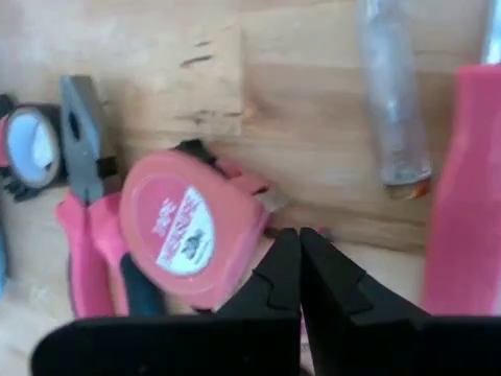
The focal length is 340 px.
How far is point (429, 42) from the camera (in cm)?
9.6
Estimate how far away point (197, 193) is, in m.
0.119
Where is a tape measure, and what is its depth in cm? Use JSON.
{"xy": [195, 213], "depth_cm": 12.0}
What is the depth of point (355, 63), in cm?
10.6
